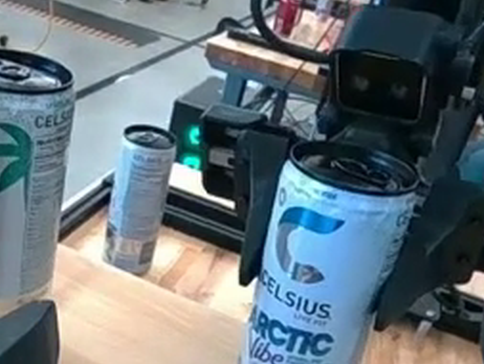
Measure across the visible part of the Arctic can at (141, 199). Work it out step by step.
True size ≈ 5.4 cm
Edge pixels: (112, 193), (163, 204)
Size in the image = sqrt((163 - 112)^2 + (204 - 193)^2) = 52 px
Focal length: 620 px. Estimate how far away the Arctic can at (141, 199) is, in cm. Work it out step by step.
Distance from the camera = focal length * true size / size in the image = 620 * 5.4 / 52 = 64.4 cm
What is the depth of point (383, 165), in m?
0.257
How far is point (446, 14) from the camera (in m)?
0.323
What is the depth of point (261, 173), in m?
0.309
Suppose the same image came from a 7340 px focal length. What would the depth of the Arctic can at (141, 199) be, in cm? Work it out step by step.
Distance from the camera = focal length * true size / size in the image = 7340 * 5.4 / 52 = 762.2 cm
